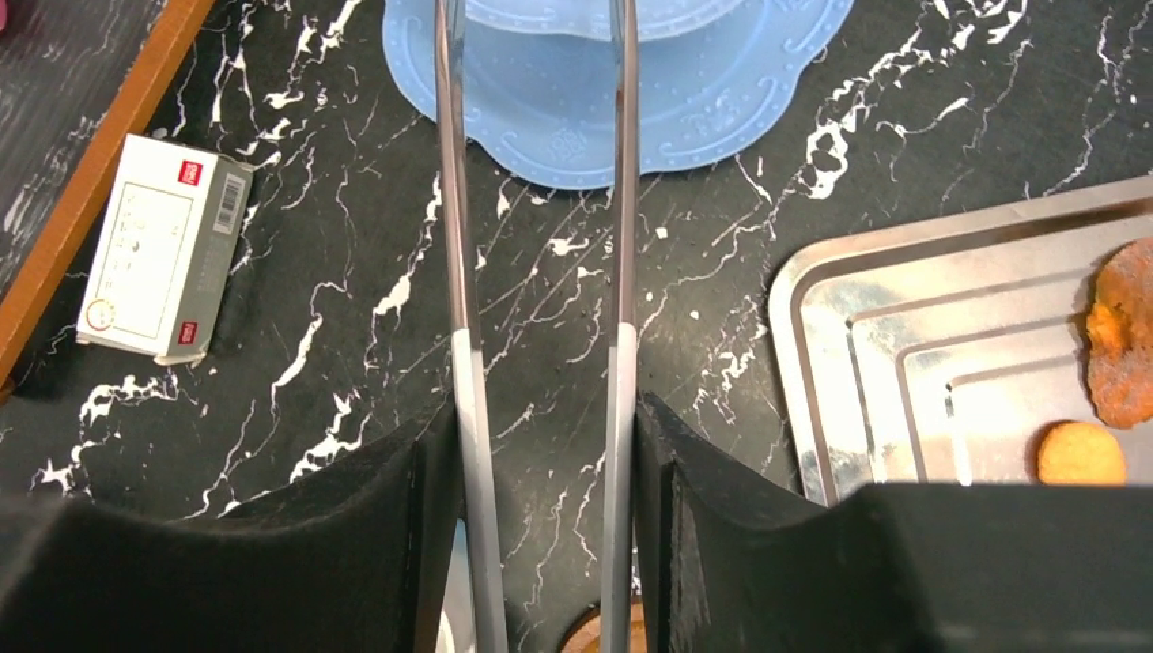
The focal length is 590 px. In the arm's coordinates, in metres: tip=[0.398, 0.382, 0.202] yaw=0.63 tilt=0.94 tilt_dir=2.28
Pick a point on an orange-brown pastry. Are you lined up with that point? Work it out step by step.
Orange-brown pastry: pixel (1118, 325)
Spot straight below the gripper: (593, 385)
Offset right in the picture: about 0.268 m
Offset up in the picture: about 0.028 m
Picture right, in the arm's axes = (cos(yaw), sin(yaw)) = (cos(0.63), sin(0.63)) = (0.808, 0.589)
Picture up, in the arm's axes = (-sin(yaw), cos(yaw)) = (-0.589, 0.808)
Move = offset right * picture right + offset up * picture up = 0.268 * (0.808, 0.589) + 0.028 * (-0.589, 0.808) = (0.200, 0.180) m
New position = tip + move = (0.398, 0.382) + (0.200, 0.180) = (0.598, 0.562) m
Distance to move = sqrt(0.200^2 + 0.180^2) = 0.269 m
Lined up (within 0.02 m)? 0.269 >= 0.02, so no
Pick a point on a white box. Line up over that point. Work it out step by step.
White box: pixel (174, 216)
Spot straight below the gripper: (593, 385)
Offset right in the picture: about -0.220 m
Offset up in the picture: about 0.091 m
Picture right, in the arm's axes = (cos(yaw), sin(yaw)) = (cos(0.63), sin(0.63)) = (0.808, 0.589)
Picture up, in the arm's axes = (-sin(yaw), cos(yaw)) = (-0.589, 0.808)
Move = offset right * picture right + offset up * picture up = -0.220 * (0.808, 0.589) + 0.091 * (-0.589, 0.808) = (-0.231, -0.056) m
New position = tip + move = (0.398, 0.382) + (-0.231, -0.056) = (0.167, 0.326) m
Distance to move = sqrt((-0.231)^2 + (-0.056)^2) = 0.238 m
Lined up before moving (within 0.02 m)? 0.238 >= 0.02, so no
